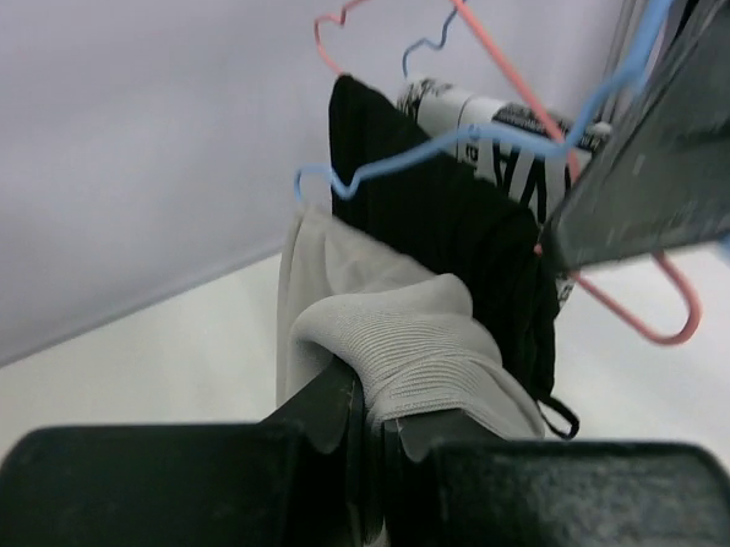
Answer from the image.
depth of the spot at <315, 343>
0.129 m.
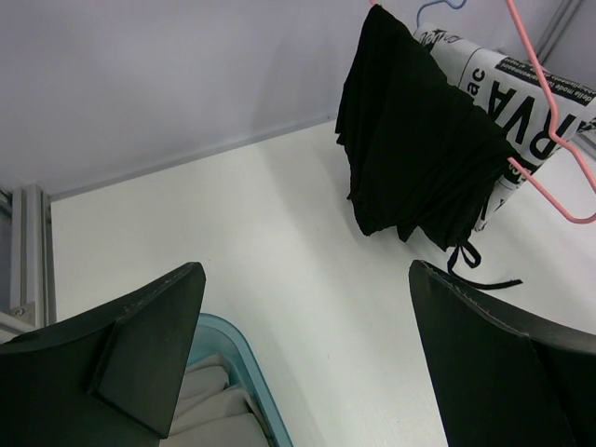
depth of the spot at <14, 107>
0.522 m.
